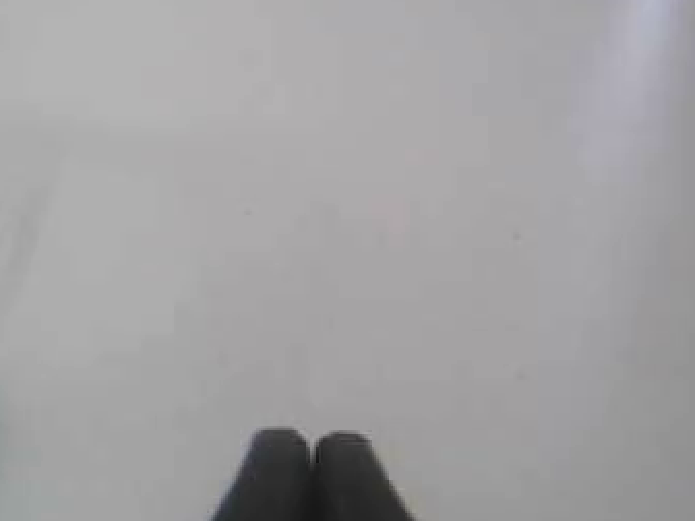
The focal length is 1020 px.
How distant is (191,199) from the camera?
0.446 metres

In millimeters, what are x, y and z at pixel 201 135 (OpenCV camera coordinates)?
(-71, -61, 489)

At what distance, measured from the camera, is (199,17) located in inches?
23.49

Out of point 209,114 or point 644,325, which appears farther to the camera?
point 209,114

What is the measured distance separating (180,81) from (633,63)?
25.2cm

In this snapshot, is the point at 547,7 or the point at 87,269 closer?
the point at 87,269

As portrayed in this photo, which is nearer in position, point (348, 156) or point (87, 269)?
point (87, 269)

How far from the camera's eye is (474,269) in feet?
1.366

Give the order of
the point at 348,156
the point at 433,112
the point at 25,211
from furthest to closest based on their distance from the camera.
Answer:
1. the point at 433,112
2. the point at 348,156
3. the point at 25,211

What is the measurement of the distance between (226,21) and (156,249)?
0.224 metres

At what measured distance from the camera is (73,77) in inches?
20.88

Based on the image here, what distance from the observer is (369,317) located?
15.28 inches

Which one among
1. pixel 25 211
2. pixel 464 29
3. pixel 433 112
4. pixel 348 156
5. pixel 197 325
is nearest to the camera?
pixel 197 325

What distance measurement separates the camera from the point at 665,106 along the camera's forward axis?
53.7cm

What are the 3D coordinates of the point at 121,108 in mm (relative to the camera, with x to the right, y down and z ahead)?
(-113, -76, 505)

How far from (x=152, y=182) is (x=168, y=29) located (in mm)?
162

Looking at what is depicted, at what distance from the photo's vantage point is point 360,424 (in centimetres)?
34.4

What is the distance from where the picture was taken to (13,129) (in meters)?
0.485

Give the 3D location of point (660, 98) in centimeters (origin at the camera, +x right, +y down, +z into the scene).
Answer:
(16.4, -8.6, 54.5)

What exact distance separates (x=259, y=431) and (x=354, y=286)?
0.283 feet

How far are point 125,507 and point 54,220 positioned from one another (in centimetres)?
15.9

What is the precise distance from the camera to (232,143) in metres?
0.485

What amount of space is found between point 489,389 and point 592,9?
1.153 ft
